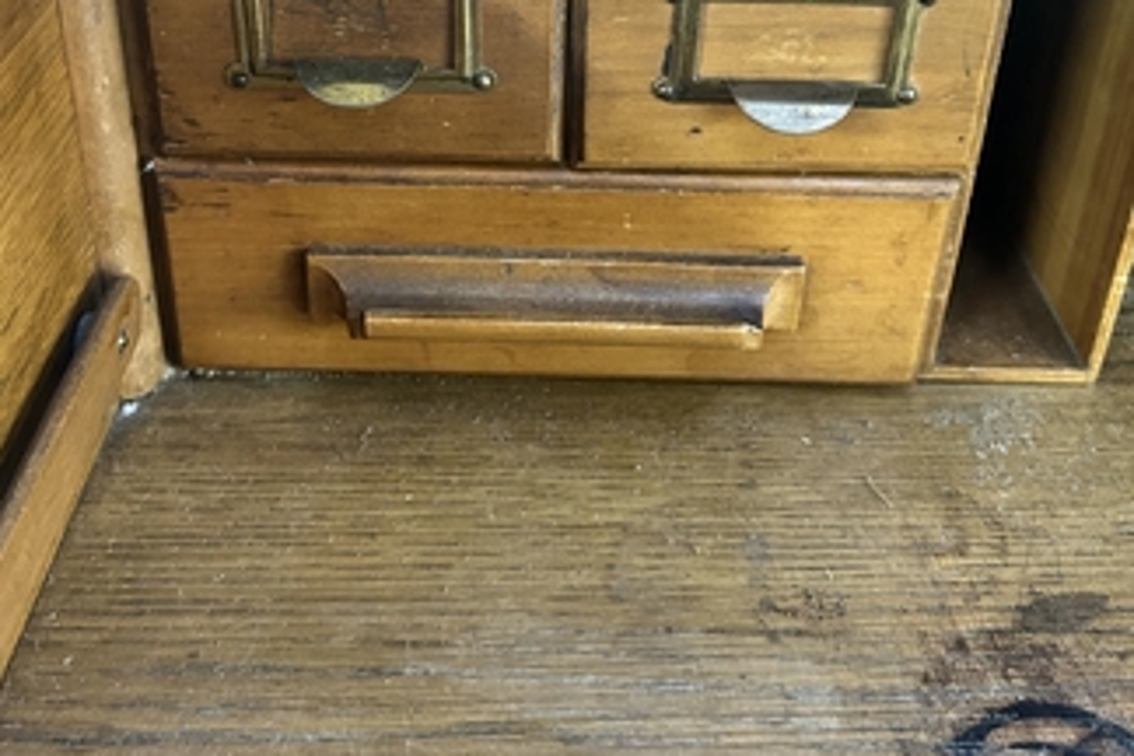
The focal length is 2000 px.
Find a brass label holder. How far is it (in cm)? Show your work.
Pixel: (351, 68)
Edges: (232, 26), (477, 40)
Size in the image = √((477 − 232)² + (40 − 26)²) = 245 px
True size ≈ 6.8 cm
Distance = focal length × true size / size in the image = 2000 × 6.8 / 245 = 55.5 cm
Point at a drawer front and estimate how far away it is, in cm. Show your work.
Pixel: (558, 271)
Edges: (173, 271), (943, 278)
Size in the image = √((943 − 173)² + (278 − 271)²) = 770 px
True size ≈ 22.8 cm
Distance = focal length × true size / size in the image = 2000 × 22.8 / 770 = 59.2 cm
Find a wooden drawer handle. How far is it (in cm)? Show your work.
Pixel: (554, 295)
Edges: (309, 288), (799, 302)
Size in the image = √((799 − 309)² + (302 − 288)²) = 490 px
True size ≈ 14.5 cm
Distance = focal length × true size / size in the image = 2000 × 14.5 / 490 = 59.2 cm
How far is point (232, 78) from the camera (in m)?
0.562
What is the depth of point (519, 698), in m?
0.517
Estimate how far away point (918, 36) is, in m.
0.557
